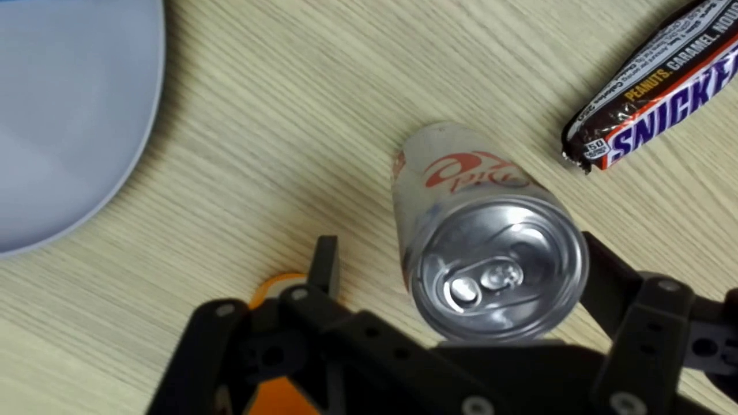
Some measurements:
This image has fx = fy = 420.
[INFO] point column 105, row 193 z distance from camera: 22.2 centimeters
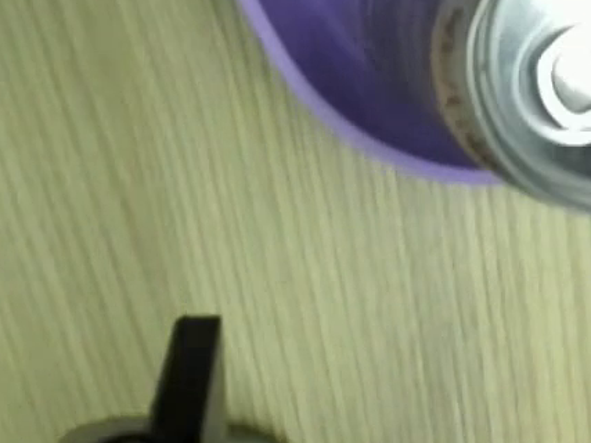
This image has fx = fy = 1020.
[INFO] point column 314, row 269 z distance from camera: 26.8 centimeters
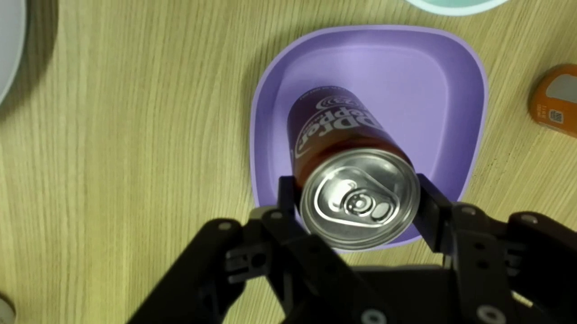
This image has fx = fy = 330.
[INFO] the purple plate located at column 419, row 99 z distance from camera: 27.5 centimeters
